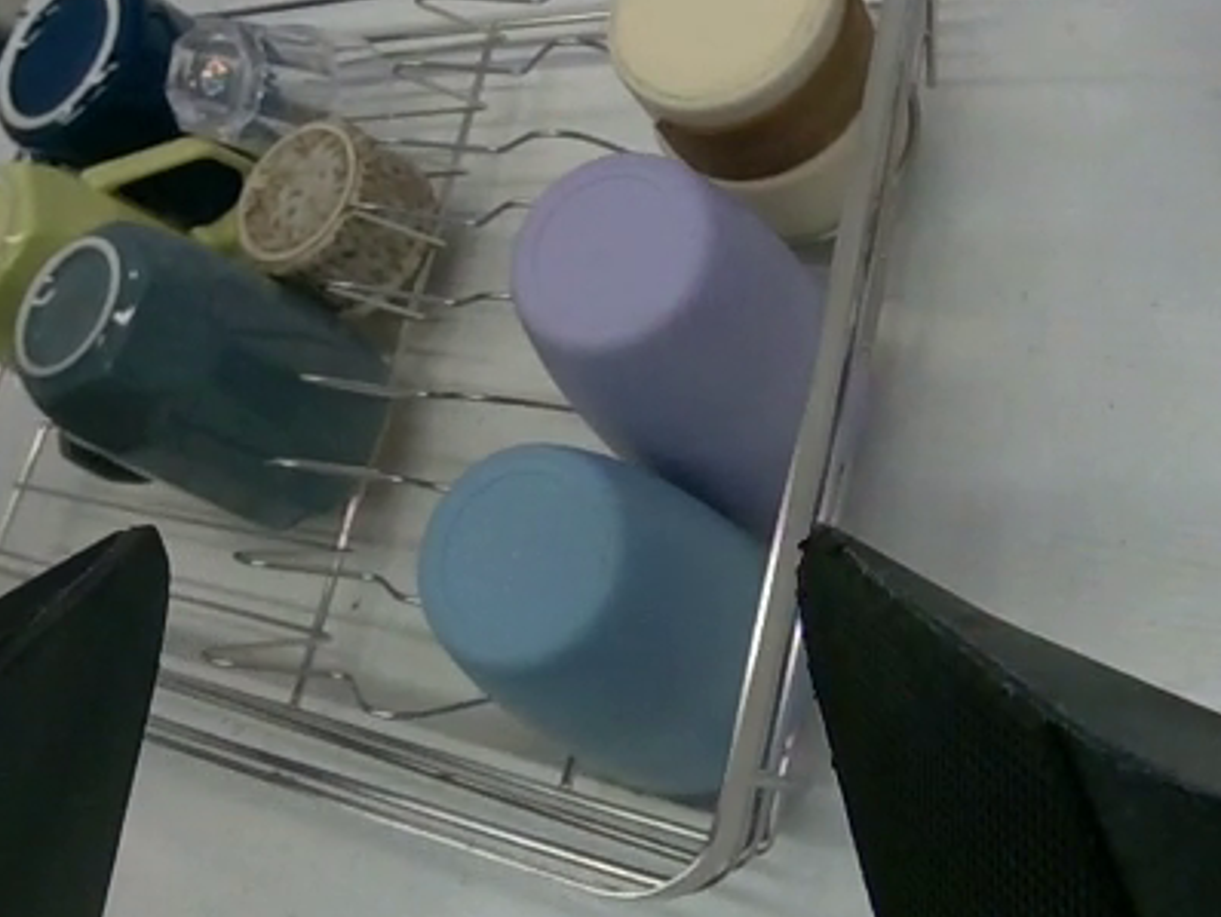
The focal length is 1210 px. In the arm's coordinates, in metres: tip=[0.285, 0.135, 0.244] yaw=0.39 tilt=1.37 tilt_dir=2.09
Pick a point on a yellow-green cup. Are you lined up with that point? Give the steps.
Yellow-green cup: at (10, 216)
Spot straight below the gripper: (924, 760)
Gap right in the picture ≈ -0.240 m
Gap up in the picture ≈ 0.176 m
Picture right, in the arm's axes = (cos(yaw), sin(yaw)) = (cos(0.39), sin(0.39)) = (0.925, 0.380)
Picture up, in the arm's axes = (-sin(yaw), cos(yaw)) = (-0.380, 0.925)
Move = gap right × picture right + gap up × picture up = -0.240 × (0.925, 0.380) + 0.176 × (-0.380, 0.925) = (-0.289, 0.072) m
New position = tip + move = (0.285, 0.135) + (-0.289, 0.072) = (-0.004, 0.207) m
Length of the move = √((-0.289)² + 0.072²) = 0.298 m
Lined up (within 0.02 m)? 0.298 ≥ 0.02, so no
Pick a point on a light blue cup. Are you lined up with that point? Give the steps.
Light blue cup: at (590, 593)
Spot straight below the gripper: (924, 760)
Gap right in the picture ≈ -0.032 m
Gap up in the picture ≈ 0.019 m
Picture right, in the arm's axes = (cos(yaw), sin(yaw)) = (cos(0.39), sin(0.39)) = (0.925, 0.380)
Picture up, in the arm's axes = (-sin(yaw), cos(yaw)) = (-0.380, 0.925)
Move = gap right × picture right + gap up × picture up = -0.032 × (0.925, 0.380) + 0.019 × (-0.380, 0.925) = (-0.037, 0.005) m
New position = tip + move = (0.285, 0.135) + (-0.037, 0.005) = (0.248, 0.140) m
Length of the move = √((-0.037)² + 0.005²) = 0.037 m
Lined up (within 0.02 m)? 0.037 ≥ 0.02, so no
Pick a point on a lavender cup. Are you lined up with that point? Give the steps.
Lavender cup: at (670, 317)
Spot straight below the gripper: (924, 760)
Gap right in the picture ≈ -0.012 m
Gap up in the picture ≈ 0.078 m
Picture right, in the arm's axes = (cos(yaw), sin(yaw)) = (cos(0.39), sin(0.39)) = (0.925, 0.380)
Picture up, in the arm's axes = (-sin(yaw), cos(yaw)) = (-0.380, 0.925)
Move = gap right × picture right + gap up × picture up = -0.012 × (0.925, 0.380) + 0.078 × (-0.380, 0.925) = (-0.041, 0.068) m
New position = tip + move = (0.285, 0.135) + (-0.041, 0.068) = (0.244, 0.203) m
Length of the move = √((-0.041)² + 0.068²) = 0.079 m
Lined up (within 0.02 m)? 0.079 ≥ 0.02, so no
